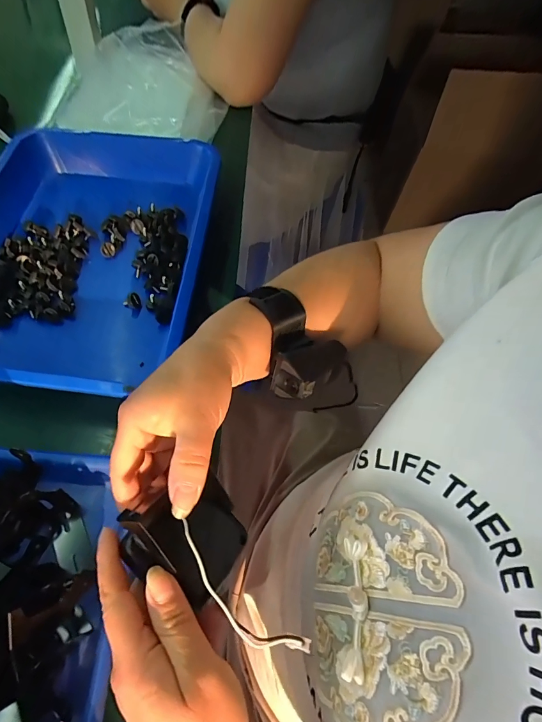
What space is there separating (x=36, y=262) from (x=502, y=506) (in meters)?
0.464

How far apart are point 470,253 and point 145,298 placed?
0.295m

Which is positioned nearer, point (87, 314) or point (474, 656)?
point (474, 656)

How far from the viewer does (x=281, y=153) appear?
2.741 ft

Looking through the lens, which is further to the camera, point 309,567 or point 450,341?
point 309,567

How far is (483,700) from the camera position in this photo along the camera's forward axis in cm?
16.1

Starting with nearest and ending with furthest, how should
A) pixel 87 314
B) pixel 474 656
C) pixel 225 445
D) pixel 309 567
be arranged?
pixel 474 656 < pixel 309 567 < pixel 87 314 < pixel 225 445

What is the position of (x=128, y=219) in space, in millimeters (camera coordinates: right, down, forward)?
(-178, -168, 451)

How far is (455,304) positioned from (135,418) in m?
0.221

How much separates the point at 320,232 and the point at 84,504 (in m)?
0.926

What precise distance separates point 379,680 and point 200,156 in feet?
1.764

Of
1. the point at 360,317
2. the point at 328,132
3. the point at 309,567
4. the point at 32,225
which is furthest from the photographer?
the point at 328,132

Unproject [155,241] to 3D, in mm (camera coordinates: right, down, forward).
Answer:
(-141, -139, 444)

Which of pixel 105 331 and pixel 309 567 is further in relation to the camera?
pixel 105 331

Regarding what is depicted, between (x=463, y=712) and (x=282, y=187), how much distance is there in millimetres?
935

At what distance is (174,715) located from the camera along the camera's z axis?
0.488 ft

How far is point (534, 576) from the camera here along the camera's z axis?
6.67 inches

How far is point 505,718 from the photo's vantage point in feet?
0.500

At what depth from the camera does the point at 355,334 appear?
0.339 m

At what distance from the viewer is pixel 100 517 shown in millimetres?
278

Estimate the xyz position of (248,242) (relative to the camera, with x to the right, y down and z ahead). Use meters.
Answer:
(-0.071, -0.307, 1.030)

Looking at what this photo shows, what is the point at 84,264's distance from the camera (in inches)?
16.37

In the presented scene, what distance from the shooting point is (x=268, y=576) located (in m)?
0.350
